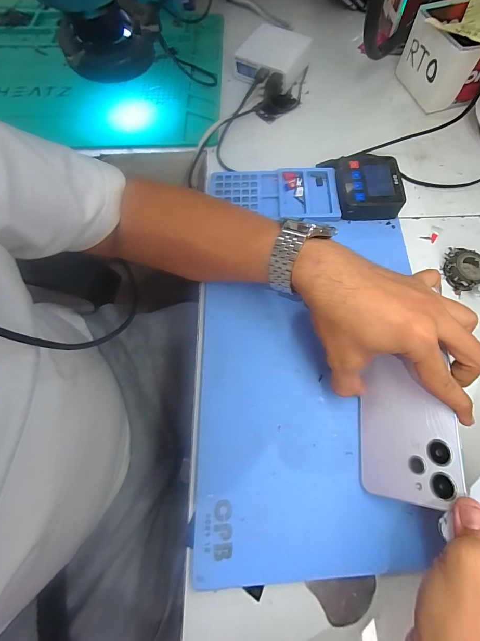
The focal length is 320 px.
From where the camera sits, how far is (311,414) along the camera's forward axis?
0.994 ft

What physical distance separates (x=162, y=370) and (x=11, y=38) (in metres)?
0.59

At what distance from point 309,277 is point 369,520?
19.9 cm

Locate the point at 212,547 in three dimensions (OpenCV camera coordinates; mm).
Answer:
(-15, 163, 286)

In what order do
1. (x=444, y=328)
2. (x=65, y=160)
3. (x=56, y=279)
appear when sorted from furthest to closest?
1. (x=56, y=279)
2. (x=65, y=160)
3. (x=444, y=328)

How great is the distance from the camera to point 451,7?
0.32 metres

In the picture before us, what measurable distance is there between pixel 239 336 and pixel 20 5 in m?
0.71

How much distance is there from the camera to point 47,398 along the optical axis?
0.33 metres

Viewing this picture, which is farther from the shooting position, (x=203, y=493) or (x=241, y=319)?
(x=241, y=319)

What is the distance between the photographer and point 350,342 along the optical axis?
0.24 meters

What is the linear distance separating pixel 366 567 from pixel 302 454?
0.09 m

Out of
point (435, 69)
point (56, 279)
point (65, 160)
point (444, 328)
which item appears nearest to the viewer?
point (444, 328)

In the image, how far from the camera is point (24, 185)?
0.24 m

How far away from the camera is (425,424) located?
256 mm

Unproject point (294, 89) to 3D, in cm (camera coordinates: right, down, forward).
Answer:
(8.3, -34.8, 40.9)

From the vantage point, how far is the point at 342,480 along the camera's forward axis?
0.29 meters

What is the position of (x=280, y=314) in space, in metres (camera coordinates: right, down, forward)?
(0.045, -0.012, 0.326)

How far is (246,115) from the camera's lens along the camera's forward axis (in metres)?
0.40

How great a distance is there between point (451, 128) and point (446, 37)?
111 mm

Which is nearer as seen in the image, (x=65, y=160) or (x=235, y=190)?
(x=65, y=160)

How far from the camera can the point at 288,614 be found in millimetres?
278

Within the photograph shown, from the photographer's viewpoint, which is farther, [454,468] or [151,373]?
[151,373]

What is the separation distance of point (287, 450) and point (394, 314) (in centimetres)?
15.3
